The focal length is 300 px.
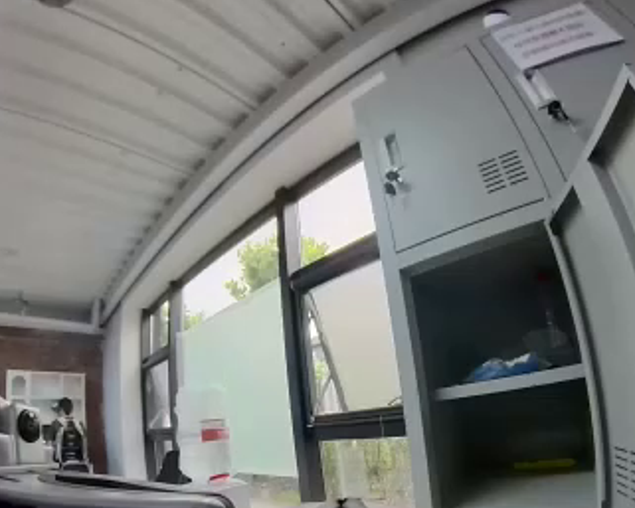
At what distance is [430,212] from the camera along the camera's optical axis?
19.78 inches

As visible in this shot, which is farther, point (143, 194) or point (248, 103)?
point (143, 194)

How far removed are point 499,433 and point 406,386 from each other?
42.1cm

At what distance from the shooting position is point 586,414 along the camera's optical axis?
0.457 metres

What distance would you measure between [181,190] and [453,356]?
2344 mm

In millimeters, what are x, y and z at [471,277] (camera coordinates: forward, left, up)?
(579, -318, -36)

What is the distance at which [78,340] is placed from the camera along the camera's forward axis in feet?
11.459

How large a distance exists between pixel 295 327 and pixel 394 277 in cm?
120.8

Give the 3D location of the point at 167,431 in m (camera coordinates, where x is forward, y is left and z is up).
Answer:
(2.441, 1.539, -1.633)

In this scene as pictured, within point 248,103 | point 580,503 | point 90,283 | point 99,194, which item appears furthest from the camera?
point 90,283

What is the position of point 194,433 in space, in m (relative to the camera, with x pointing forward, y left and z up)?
(1.150, 0.585, -0.776)

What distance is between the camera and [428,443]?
1.207 ft

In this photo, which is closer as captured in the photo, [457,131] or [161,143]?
[457,131]

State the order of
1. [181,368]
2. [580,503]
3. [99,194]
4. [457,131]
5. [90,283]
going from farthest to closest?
[90,283], [181,368], [99,194], [457,131], [580,503]

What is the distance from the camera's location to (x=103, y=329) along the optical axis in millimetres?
3767

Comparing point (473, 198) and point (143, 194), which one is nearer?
point (473, 198)

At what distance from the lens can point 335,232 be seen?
1.780 meters

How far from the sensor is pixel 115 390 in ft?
9.794

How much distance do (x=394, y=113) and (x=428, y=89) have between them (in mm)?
84

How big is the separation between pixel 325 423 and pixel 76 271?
3429 millimetres

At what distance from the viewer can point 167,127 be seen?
1.921 metres

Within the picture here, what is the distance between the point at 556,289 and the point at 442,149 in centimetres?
38.9

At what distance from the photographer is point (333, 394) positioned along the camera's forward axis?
57.37 inches
